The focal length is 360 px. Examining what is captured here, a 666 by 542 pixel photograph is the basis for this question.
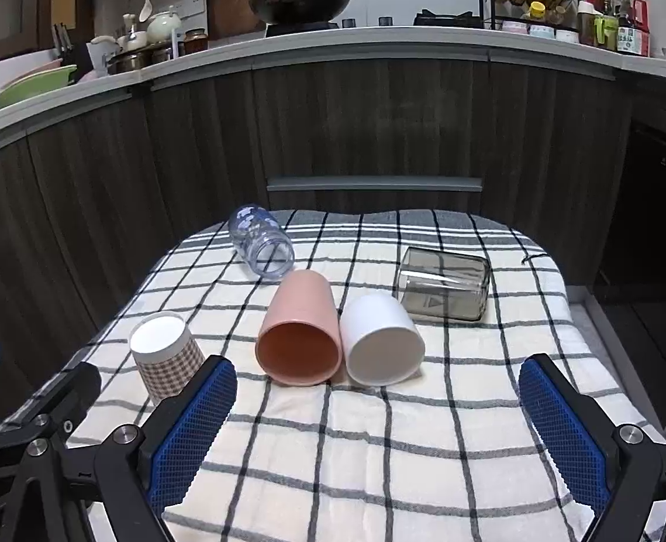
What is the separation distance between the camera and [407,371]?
0.979ft

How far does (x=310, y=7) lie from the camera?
33.47 inches

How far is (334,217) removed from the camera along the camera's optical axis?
60.0cm

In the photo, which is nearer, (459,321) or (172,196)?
(459,321)

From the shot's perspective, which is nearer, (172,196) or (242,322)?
(242,322)

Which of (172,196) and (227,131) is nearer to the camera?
(227,131)

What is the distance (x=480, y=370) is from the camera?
299 millimetres

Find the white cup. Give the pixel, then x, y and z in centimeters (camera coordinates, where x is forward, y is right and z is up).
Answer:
(381, 340), at (27.7, 3.7, -5.5)

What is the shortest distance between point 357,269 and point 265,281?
120 millimetres

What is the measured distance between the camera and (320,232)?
559 mm

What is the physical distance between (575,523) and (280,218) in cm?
58.9

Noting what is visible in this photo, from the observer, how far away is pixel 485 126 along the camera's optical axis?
76.6 centimetres

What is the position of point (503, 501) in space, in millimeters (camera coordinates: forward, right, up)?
(190, 111, -162)

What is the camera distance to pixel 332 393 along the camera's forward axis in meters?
0.298

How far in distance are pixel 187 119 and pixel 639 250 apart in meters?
1.248

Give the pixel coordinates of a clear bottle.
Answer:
(262, 243)

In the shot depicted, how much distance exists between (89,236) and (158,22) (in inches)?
37.59

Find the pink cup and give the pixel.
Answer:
(302, 332)

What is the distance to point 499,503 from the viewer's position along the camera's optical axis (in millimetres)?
190

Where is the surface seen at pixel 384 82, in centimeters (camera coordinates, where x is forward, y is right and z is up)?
(76.0, 11.2, 44.3)

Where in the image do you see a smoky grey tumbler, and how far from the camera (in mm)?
(444,285), 347 mm
